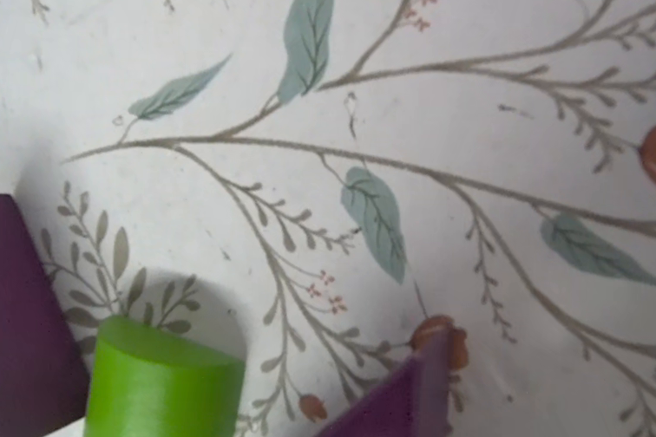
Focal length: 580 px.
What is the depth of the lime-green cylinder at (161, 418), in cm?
12.2
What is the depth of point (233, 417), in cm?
13.0
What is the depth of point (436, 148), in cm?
11.6
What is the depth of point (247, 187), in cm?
13.0
